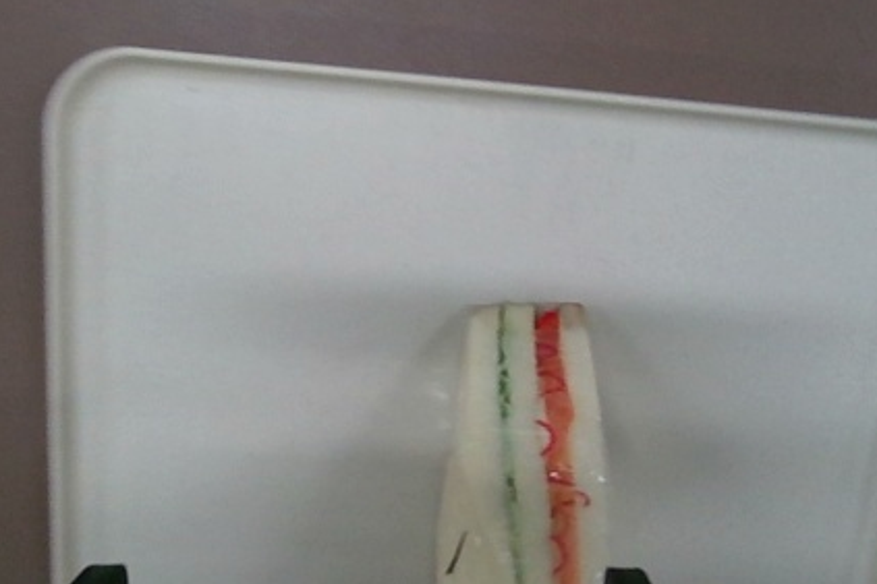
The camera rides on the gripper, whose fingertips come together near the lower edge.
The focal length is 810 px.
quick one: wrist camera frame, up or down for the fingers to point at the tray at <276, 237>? up
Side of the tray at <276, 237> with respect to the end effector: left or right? left
